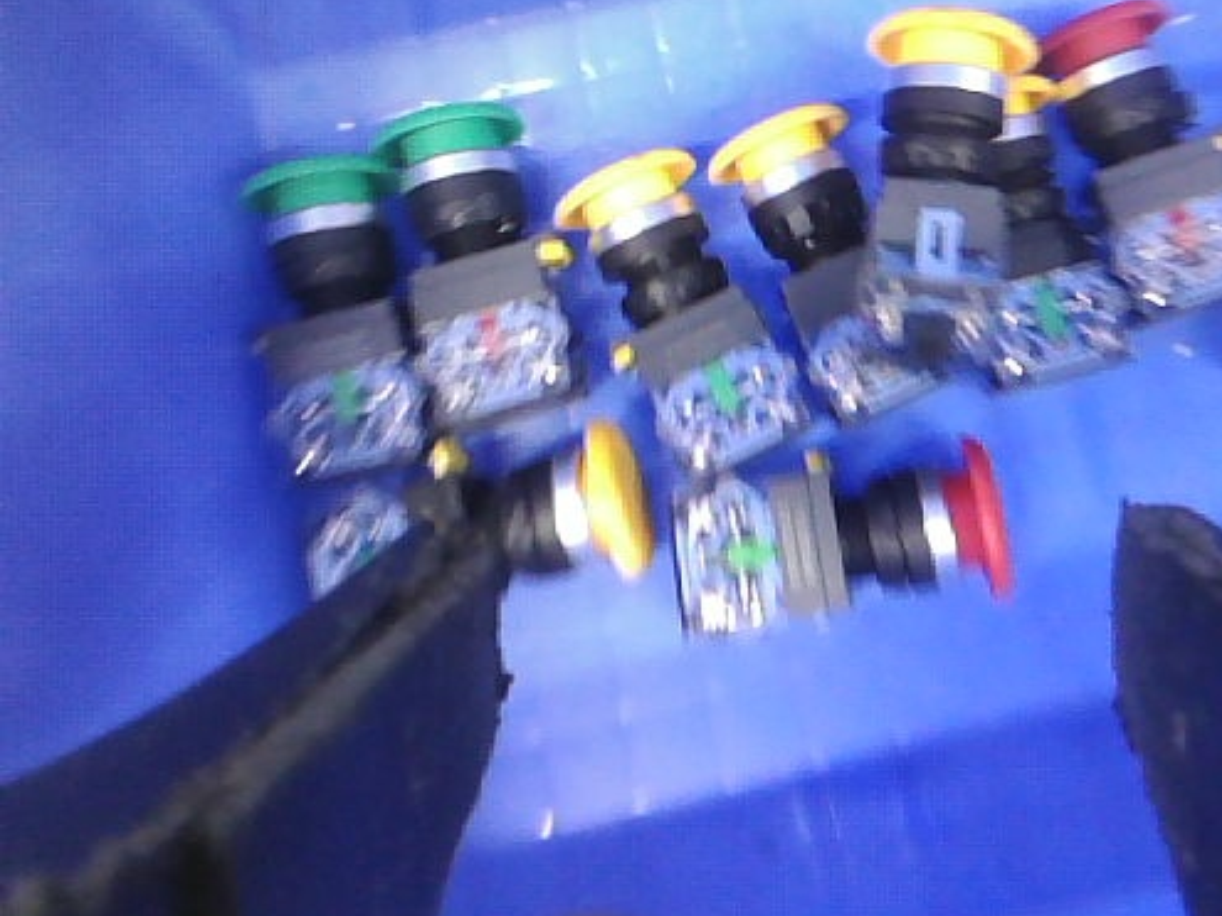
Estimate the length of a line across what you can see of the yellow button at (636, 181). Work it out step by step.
Physical span ≈ 3.6 cm
Edge pixels: (556, 219), (692, 156)
Span in the image = √((692 − 556)² + (219 − 156)²) = 150 px
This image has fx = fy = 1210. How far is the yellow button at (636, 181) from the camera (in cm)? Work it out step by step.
Depth = focal length × physical span / span in the image = 1210 × 3.6 / 150 = 29.0 cm
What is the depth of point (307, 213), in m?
0.288
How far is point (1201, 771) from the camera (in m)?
0.096
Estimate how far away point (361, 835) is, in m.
0.086
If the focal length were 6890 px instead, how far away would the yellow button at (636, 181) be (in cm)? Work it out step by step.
Depth = focal length × physical span / span in the image = 6890 × 3.6 / 150 = 165.4 cm
